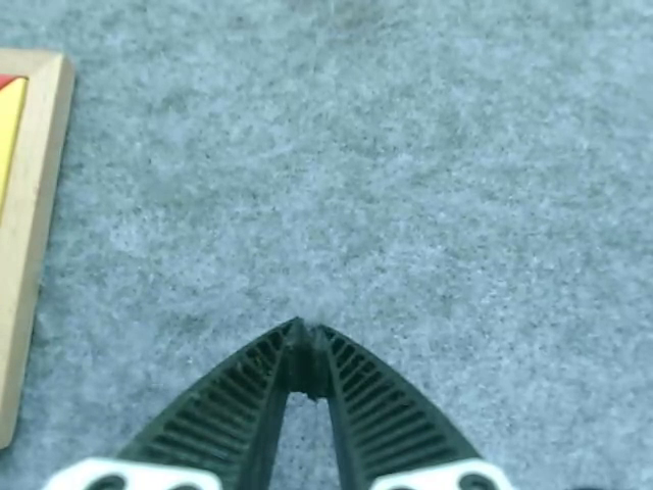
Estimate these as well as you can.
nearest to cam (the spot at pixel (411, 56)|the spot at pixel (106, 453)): the spot at pixel (106, 453)
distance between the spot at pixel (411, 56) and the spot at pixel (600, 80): 0.068 m
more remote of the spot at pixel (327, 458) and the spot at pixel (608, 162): the spot at pixel (608, 162)
